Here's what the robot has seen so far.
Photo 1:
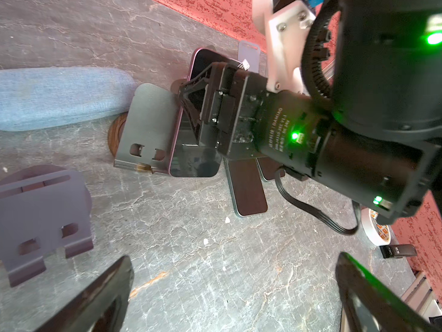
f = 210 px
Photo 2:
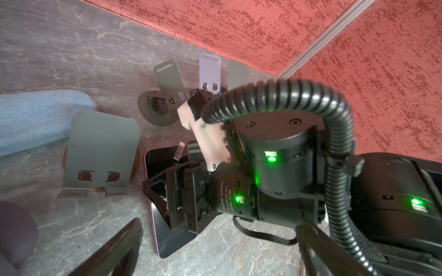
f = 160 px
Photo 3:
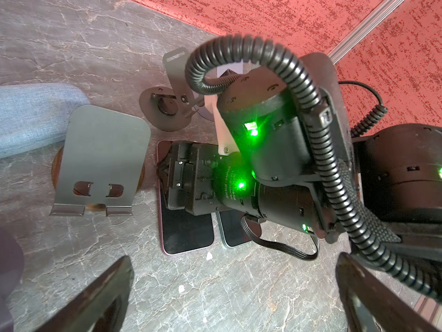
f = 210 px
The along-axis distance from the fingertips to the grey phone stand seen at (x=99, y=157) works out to 4.4 inches.
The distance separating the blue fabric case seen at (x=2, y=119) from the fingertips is 10.0 inches.
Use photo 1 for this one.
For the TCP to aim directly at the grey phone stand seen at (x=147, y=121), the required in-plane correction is 4.0 inches left and 0.1 inches up.
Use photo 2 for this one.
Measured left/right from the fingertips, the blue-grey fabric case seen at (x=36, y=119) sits 8.8 inches left.
